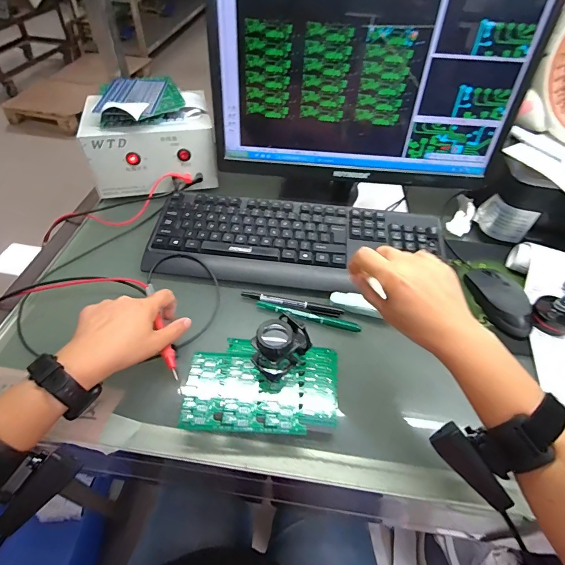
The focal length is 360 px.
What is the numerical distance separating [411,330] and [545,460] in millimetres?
132

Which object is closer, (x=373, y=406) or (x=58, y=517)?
(x=373, y=406)

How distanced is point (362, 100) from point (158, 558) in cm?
69.2

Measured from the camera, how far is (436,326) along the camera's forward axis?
1.034 feet

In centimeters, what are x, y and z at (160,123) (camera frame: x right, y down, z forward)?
(-19.1, -24.8, 56.2)

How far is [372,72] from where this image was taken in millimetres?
494

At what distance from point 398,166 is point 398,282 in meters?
0.31

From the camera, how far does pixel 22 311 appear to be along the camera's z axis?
1.538ft

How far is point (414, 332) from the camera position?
1.089ft

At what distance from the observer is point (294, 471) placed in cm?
36.2

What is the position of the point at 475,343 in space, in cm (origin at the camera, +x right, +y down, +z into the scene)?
(15.9, 5.1, 29.9)

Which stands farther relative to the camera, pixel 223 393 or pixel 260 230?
pixel 260 230

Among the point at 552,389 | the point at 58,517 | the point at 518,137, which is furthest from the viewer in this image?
the point at 58,517

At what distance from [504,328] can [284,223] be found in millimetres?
331

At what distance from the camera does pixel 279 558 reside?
1.681 feet

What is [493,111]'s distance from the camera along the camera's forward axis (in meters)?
0.51

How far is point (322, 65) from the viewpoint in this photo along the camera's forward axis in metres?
0.49

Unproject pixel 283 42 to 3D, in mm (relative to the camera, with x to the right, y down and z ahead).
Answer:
(1, -318, 480)

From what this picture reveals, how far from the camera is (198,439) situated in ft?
1.25

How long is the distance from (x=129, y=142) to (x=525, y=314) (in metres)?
0.61

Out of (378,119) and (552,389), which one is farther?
(378,119)

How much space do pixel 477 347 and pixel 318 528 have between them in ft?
1.19

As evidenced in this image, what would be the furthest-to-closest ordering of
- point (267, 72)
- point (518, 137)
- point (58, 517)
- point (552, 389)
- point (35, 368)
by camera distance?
point (58, 517)
point (518, 137)
point (267, 72)
point (552, 389)
point (35, 368)
